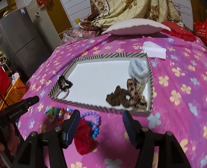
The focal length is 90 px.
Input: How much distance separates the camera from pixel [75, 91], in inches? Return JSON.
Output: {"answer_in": 11.9}
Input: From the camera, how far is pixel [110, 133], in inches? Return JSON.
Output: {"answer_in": 7.0}
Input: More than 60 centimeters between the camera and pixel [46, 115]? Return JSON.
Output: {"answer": false}
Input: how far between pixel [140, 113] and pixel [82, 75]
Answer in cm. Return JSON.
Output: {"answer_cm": 26.4}
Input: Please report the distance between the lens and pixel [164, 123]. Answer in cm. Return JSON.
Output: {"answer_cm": 15.2}
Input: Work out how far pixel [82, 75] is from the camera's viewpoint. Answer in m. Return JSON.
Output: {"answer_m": 0.351}
